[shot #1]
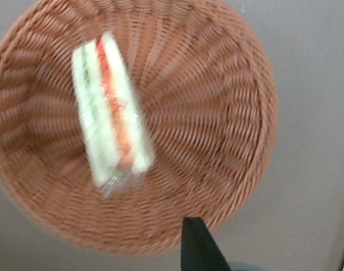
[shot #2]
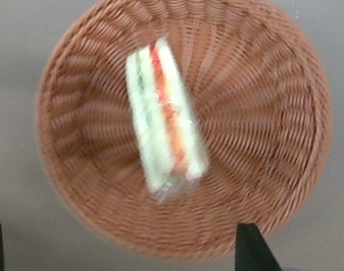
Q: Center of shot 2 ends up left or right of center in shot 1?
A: Left
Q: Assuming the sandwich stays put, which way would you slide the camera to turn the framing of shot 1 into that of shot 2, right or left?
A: Left
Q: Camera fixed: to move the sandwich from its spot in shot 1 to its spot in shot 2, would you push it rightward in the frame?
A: Yes
